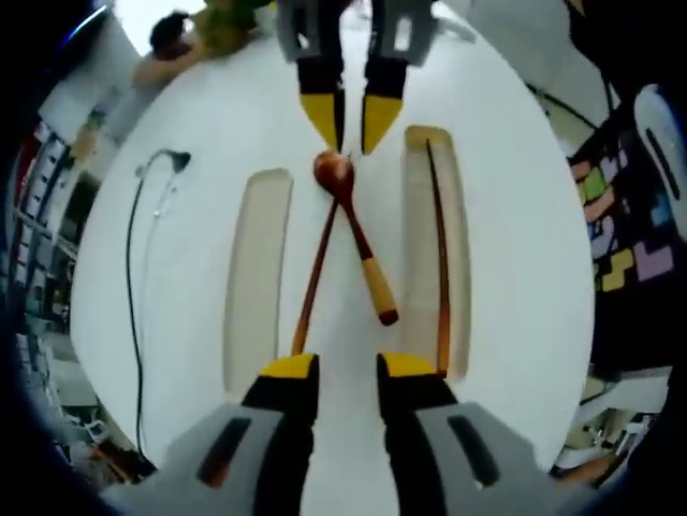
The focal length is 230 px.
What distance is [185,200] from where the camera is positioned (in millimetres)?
240

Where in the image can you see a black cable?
[128, 269]

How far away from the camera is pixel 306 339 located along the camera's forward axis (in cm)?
17.6

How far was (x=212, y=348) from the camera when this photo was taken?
18.0 centimetres

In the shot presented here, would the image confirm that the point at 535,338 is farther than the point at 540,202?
No

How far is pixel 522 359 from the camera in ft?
0.48

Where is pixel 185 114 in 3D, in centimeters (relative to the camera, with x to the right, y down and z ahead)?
(-37.3, -31.9, 32.8)

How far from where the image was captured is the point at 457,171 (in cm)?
20.3

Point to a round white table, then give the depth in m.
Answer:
(515, 355), 0.149 m

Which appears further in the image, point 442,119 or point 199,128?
point 199,128

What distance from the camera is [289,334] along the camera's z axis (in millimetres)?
178

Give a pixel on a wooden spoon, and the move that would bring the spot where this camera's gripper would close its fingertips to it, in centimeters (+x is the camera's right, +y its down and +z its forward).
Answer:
(360, 242), offset (1.1, -6.2, 6.5)

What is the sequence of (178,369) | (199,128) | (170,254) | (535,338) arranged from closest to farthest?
(535,338), (178,369), (170,254), (199,128)

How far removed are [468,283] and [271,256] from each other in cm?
17.8

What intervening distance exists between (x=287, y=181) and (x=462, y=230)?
0.18 meters

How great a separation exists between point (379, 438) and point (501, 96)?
494 millimetres

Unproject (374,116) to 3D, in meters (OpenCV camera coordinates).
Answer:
(0.013, -0.078, 0.108)

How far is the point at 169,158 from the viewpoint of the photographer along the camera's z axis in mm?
280

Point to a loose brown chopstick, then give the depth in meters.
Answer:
[316, 275], 0.188 meters

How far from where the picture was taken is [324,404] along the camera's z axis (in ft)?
0.52

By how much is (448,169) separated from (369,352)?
0.19 meters
